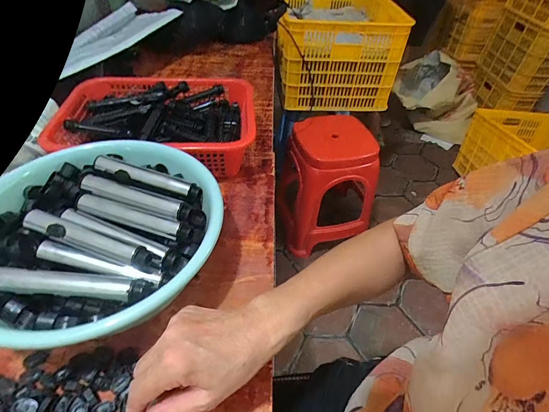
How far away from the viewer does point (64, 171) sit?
0.457 metres

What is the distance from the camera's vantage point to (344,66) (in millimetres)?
1056

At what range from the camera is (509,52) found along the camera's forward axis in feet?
5.091

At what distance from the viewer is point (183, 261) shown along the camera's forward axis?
0.394m

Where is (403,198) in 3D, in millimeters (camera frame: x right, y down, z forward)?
(584, -35, 1473)

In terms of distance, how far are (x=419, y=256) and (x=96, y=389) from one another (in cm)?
35.7

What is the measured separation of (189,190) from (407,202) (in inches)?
49.64

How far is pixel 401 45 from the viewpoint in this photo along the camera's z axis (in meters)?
1.055

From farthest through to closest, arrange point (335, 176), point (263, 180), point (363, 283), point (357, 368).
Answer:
point (335, 176), point (263, 180), point (357, 368), point (363, 283)

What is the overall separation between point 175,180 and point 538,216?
0.387 meters

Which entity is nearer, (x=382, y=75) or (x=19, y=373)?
(x=19, y=373)

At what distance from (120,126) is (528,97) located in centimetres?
174.6

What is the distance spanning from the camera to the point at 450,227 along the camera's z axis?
11.51 inches

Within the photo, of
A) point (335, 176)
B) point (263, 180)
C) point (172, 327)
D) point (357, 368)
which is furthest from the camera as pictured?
point (335, 176)

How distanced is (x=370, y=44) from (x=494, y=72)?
1.015 metres

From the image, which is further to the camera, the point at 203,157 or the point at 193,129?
the point at 193,129

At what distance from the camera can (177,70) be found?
0.865 m

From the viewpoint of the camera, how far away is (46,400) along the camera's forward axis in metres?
0.326

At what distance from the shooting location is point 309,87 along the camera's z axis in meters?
1.102

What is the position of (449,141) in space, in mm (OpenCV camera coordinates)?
(1006, -371, 1867)

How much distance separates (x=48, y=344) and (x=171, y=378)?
130mm

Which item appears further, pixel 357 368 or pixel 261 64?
pixel 261 64

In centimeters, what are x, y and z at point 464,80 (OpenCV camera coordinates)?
(98.2, -64.6, 168.2)
